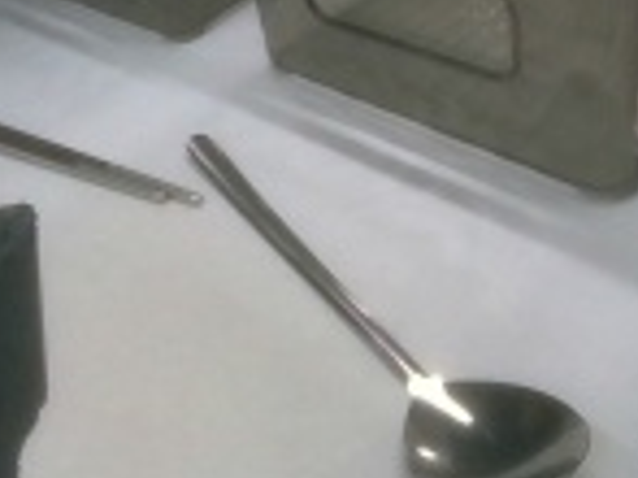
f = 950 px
Report the depth difference of the spot at (340, 123) with respect to the steel spoon located at (436, 397). Tell me briefly. -> 10.0 centimetres behind.
How far is the spot at (509, 215) from where the picture was taken? Tell me briefly. -> About 27.9 centimetres from the camera.
What distance separates the spot at (605, 236) from the camera? Tell me briefly. -> Roughly 26.7 centimetres from the viewpoint.
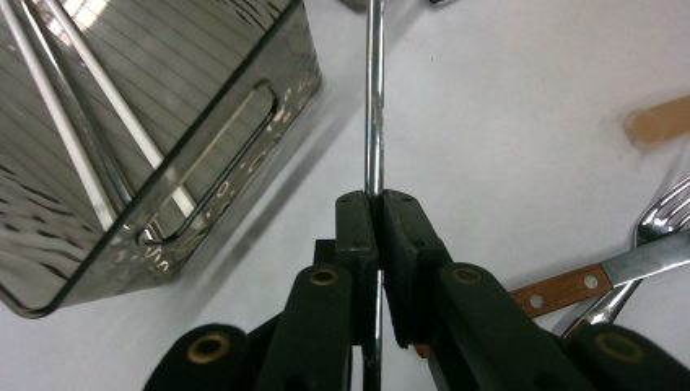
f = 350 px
Report the depth difference of the spot at (476, 149) with respect to the spot at (419, 259). Tell me briefly. -> 11.8 centimetres behind.
How far is the spot at (98, 23) from where the picture was taken? Tell me briefly. -> About 21.6 centimetres from the camera.
What distance separates the spot at (192, 310) from the camera? Tell me briefly. -> Roughly 19.1 centimetres from the viewpoint.
